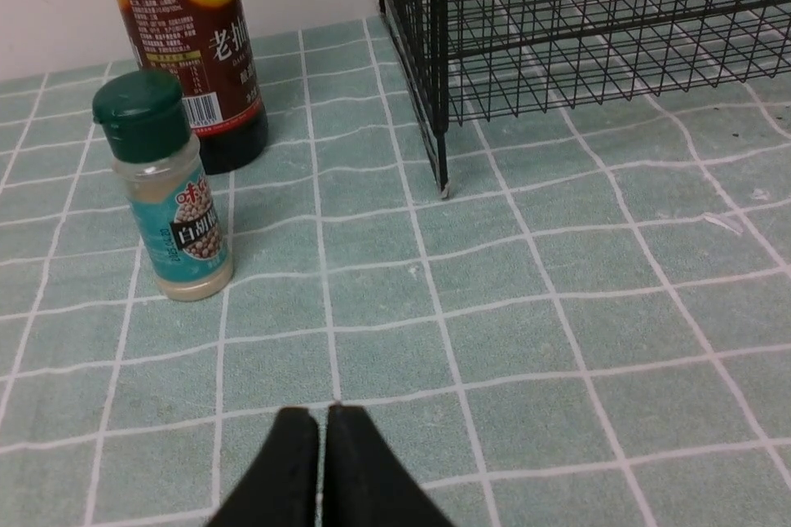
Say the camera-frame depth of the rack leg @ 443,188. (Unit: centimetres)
I'd say 37.8cm.
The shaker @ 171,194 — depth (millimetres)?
About 310mm from the camera.
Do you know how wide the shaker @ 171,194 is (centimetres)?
Looks like 3.5cm.
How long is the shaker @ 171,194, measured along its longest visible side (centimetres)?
About 10.6cm.
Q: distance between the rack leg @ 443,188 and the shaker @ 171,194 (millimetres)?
Around 144mm.
